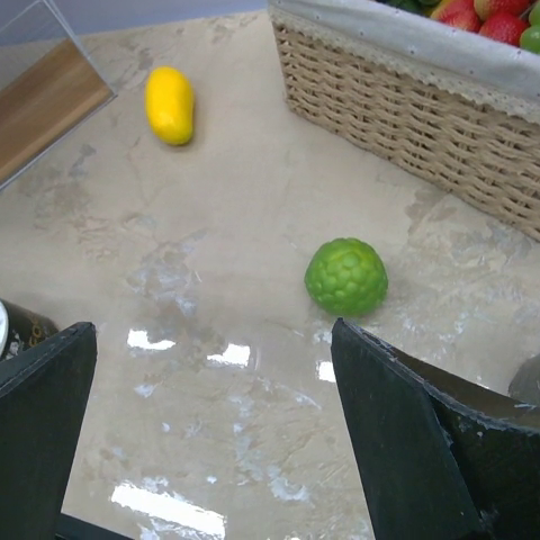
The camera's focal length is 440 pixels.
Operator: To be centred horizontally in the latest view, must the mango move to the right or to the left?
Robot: right
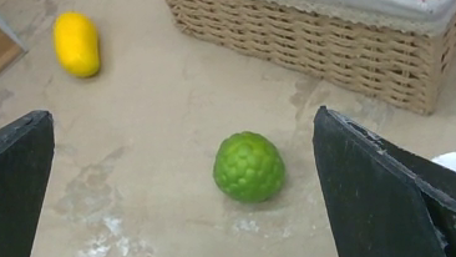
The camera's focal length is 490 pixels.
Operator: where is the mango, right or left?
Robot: left
